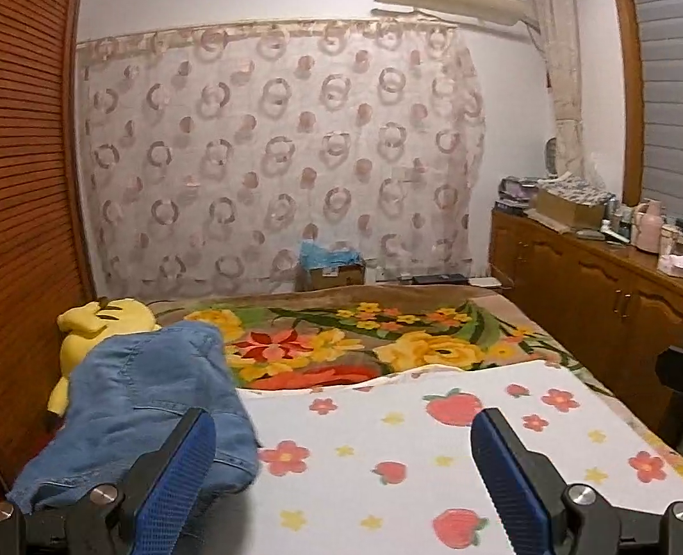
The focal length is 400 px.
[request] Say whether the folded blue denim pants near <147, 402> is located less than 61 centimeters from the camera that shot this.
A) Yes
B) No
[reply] A
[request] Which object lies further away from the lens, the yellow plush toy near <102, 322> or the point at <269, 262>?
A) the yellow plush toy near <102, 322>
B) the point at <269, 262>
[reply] B
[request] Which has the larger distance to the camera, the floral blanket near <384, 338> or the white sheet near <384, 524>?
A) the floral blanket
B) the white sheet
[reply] A
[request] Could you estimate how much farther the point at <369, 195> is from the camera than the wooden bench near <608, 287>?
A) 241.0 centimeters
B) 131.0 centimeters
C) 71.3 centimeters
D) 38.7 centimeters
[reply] C
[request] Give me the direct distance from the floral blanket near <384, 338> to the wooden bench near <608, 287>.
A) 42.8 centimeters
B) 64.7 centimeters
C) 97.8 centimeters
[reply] C
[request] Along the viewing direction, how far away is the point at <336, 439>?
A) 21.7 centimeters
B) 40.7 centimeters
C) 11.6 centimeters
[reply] B
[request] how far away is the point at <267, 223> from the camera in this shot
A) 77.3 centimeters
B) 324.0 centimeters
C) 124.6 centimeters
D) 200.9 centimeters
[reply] D
